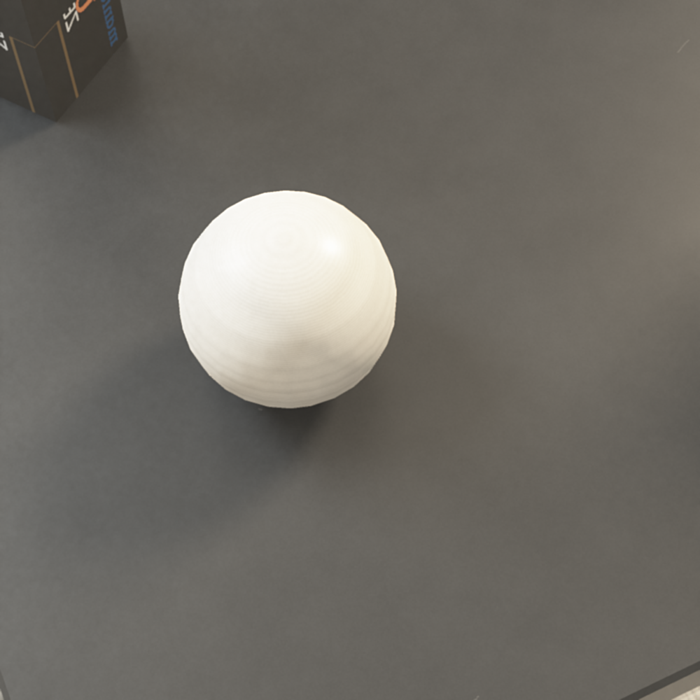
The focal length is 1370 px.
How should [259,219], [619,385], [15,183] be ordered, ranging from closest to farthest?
[259,219] → [619,385] → [15,183]

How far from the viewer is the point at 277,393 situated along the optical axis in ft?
1.326

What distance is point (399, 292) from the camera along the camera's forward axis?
0.462 meters

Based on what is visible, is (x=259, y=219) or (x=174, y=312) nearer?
(x=259, y=219)

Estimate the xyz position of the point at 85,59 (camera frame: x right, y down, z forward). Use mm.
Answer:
(-96, -106, 498)

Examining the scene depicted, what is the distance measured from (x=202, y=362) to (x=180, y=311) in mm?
17

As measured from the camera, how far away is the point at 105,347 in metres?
0.452

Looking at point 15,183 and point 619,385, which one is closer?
point 619,385

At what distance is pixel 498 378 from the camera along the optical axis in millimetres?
446

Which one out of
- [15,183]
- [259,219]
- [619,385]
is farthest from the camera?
[15,183]

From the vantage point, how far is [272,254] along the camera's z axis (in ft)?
1.281

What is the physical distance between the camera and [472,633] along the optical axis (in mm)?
403

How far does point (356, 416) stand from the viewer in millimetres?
439

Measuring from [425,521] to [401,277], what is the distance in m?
0.090

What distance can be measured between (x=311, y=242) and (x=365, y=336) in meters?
0.032

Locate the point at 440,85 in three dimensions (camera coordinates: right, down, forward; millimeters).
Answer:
(34, -98, 508)

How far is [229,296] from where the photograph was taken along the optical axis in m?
0.392

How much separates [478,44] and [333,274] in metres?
0.166

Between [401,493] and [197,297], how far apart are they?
89mm

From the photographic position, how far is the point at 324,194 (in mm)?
483

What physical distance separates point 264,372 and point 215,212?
101mm

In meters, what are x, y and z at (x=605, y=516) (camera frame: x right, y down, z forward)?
(0.079, 0.051, 0.422)
